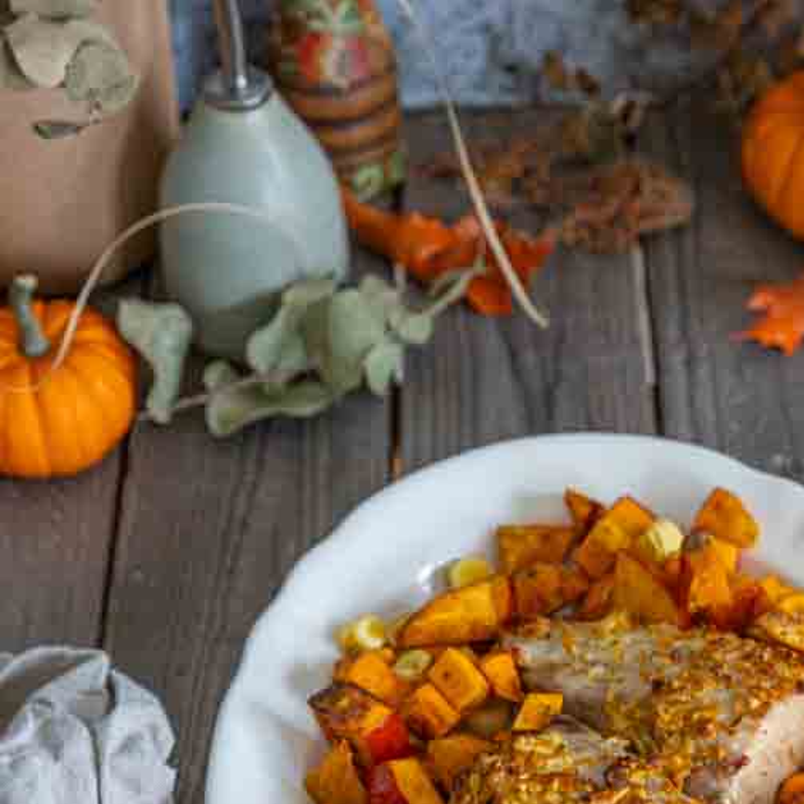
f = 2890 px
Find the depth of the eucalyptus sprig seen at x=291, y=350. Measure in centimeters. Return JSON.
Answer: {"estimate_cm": 130.0}
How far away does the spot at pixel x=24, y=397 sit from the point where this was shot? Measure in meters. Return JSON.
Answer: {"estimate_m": 1.252}
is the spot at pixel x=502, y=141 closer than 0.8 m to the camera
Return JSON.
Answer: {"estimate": false}
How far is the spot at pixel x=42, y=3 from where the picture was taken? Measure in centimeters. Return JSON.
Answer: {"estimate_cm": 122.0}
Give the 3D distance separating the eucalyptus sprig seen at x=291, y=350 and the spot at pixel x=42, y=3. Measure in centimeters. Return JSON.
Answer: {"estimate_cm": 18.5}
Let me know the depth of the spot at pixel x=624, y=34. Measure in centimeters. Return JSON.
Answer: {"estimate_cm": 147.6}
